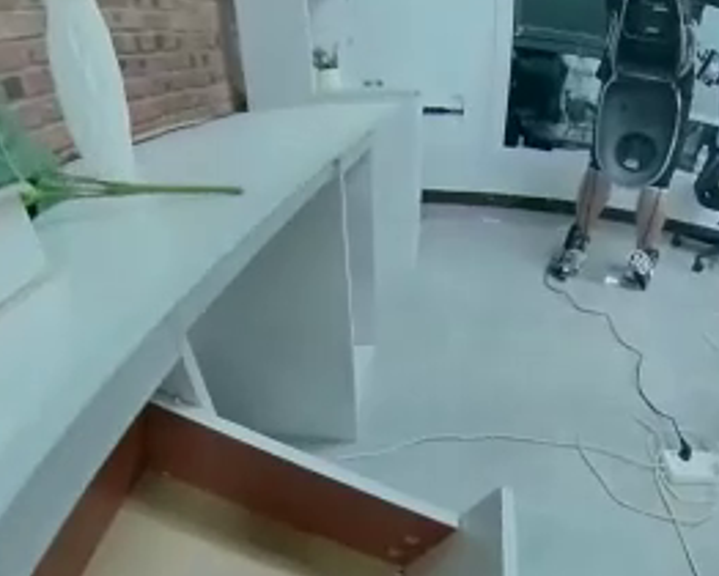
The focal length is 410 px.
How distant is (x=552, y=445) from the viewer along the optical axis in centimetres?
96.7

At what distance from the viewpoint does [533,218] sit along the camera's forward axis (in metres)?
2.634

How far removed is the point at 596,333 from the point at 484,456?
31.86 inches

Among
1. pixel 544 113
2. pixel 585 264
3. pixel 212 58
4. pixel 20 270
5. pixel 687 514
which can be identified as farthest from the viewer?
pixel 544 113

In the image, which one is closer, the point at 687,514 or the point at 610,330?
the point at 687,514

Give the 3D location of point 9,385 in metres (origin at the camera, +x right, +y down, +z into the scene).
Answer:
(-0.120, 0.024, 0.115)

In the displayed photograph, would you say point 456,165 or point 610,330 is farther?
point 456,165

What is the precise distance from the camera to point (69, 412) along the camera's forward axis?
0.359 ft

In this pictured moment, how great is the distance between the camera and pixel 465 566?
0.829 feet

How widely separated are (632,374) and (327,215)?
1.132 meters

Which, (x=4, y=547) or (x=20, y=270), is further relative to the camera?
(x=20, y=270)

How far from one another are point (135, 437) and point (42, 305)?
0.612 feet

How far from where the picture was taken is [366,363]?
1.204 metres

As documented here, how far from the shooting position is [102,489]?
0.264 meters

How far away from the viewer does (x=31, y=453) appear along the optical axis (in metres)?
0.093

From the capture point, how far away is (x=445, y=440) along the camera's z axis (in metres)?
0.997

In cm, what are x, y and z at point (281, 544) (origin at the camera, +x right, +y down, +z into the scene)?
(-7.1, 22.5, 31.6)

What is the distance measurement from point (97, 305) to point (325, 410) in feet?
2.813

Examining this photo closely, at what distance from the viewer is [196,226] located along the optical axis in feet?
0.768

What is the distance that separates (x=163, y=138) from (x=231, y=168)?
478 millimetres

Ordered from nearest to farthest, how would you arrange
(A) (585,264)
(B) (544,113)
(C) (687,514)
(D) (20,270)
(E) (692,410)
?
(D) (20,270) → (C) (687,514) → (E) (692,410) → (A) (585,264) → (B) (544,113)

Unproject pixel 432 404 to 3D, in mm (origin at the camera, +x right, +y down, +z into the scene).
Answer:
(207, 317, 1121)

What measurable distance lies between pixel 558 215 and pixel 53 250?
2.923 meters
